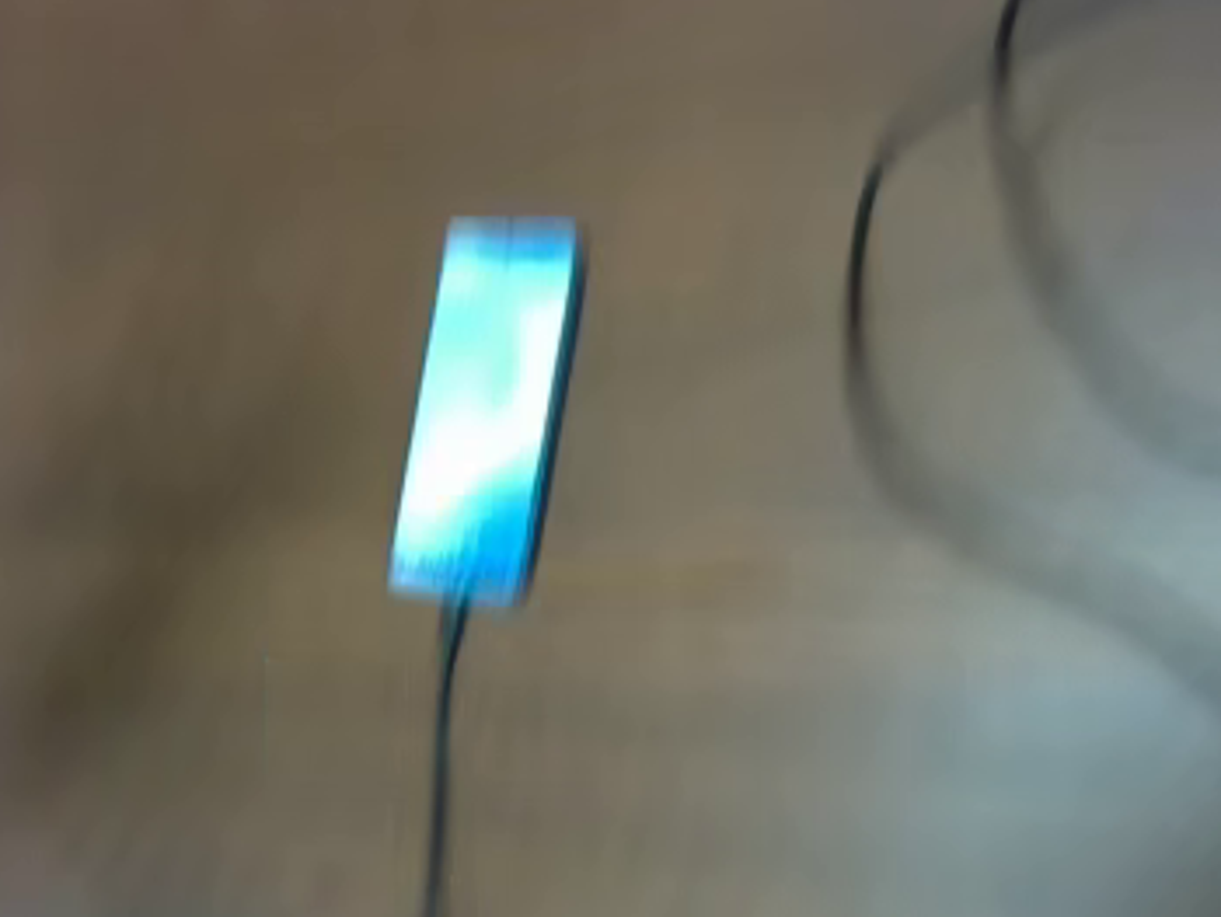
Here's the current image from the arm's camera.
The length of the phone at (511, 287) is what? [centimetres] 18.0
